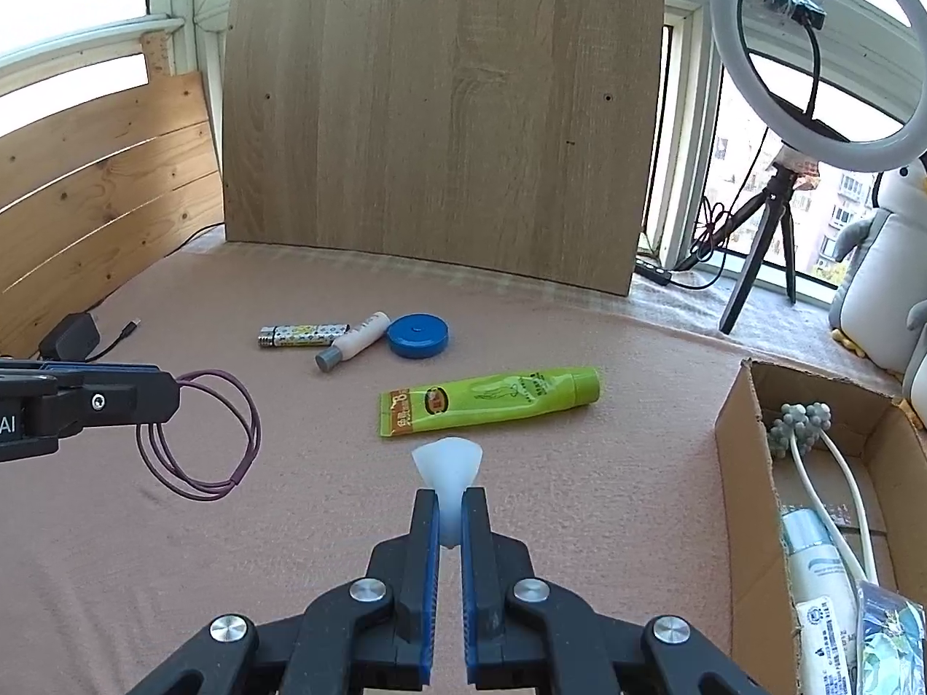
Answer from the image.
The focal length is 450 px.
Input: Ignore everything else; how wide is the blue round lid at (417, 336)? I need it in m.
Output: About 0.052 meters.
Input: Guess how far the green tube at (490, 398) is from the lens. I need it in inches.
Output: 12.1 inches.
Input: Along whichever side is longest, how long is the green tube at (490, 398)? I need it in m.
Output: Roughly 0.158 meters.
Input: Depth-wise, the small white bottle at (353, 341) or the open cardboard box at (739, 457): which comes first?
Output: That would be the open cardboard box.
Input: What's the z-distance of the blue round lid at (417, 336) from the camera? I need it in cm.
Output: About 36.3 centimeters.
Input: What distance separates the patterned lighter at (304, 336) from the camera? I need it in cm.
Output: It's roughly 37.0 centimeters from the lens.
